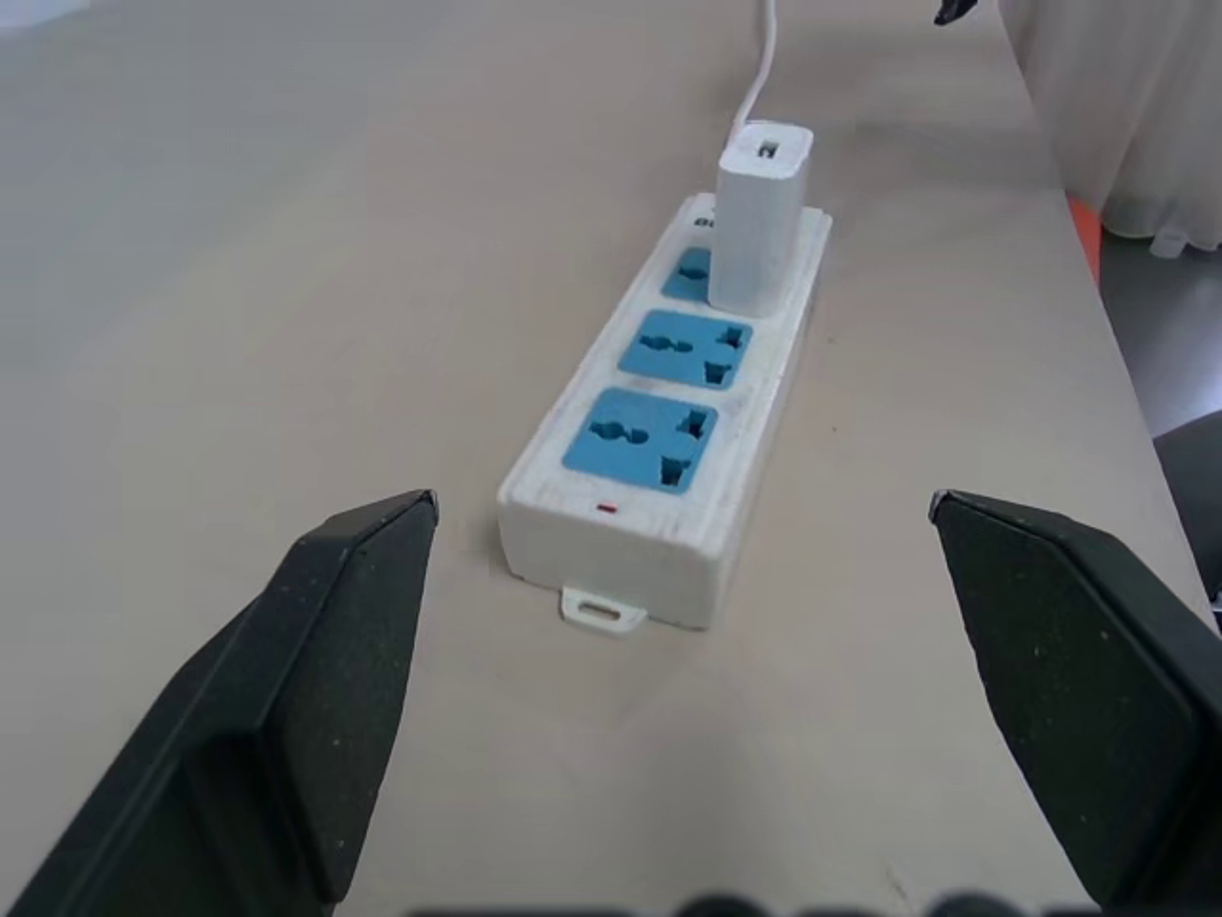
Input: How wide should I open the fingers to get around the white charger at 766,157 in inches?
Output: 0.9 inches
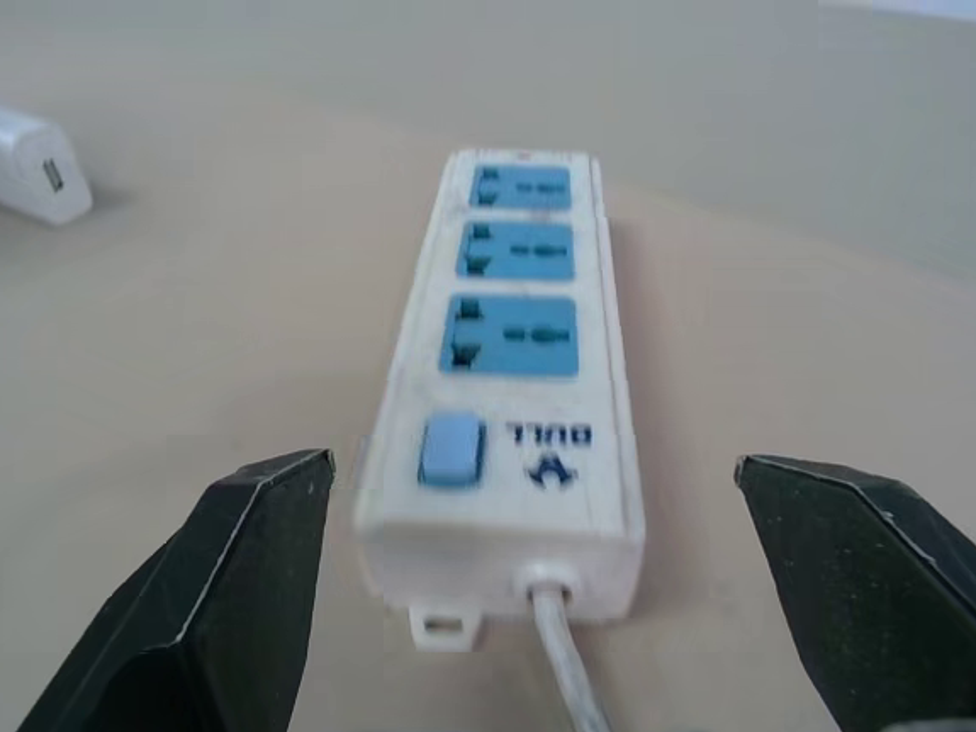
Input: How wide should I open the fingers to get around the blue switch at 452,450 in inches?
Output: 0.5 inches
